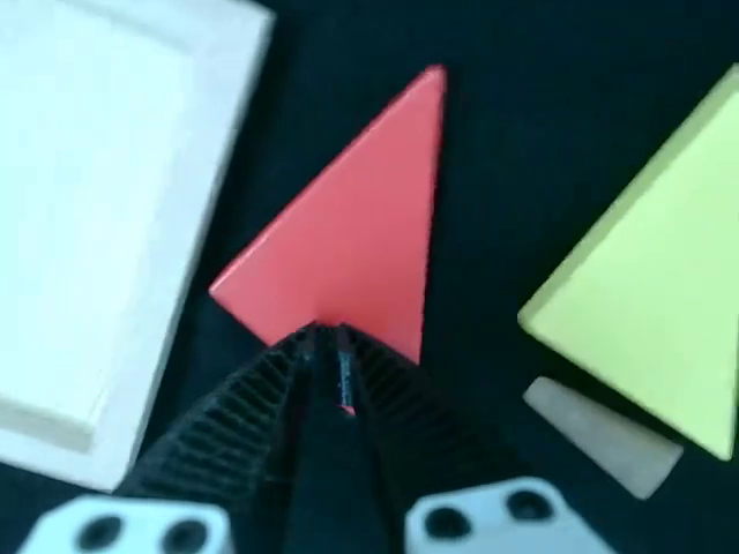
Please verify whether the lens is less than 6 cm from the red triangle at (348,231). No.
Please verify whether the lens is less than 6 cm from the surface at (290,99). No.
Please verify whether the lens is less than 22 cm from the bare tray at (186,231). Yes.
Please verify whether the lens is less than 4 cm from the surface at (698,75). No.
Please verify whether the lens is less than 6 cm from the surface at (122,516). No.
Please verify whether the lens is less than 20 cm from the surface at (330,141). Yes.
